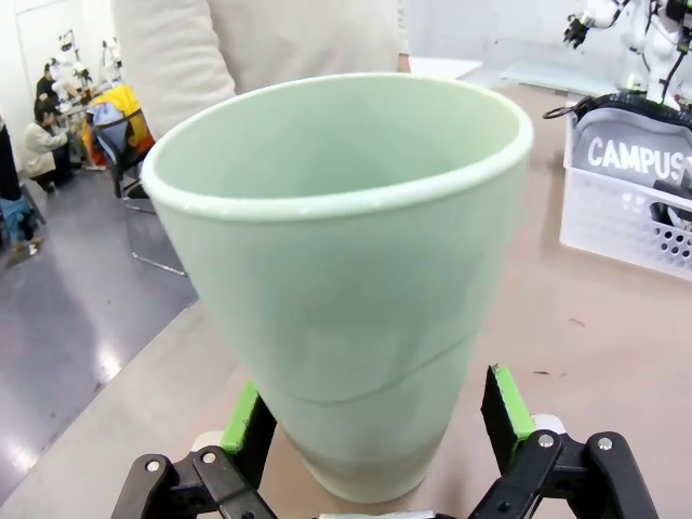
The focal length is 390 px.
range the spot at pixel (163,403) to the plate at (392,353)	plate not visible
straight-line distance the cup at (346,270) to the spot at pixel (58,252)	2.89 meters
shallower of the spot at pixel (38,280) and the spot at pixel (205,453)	the spot at pixel (205,453)
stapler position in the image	stapler not found
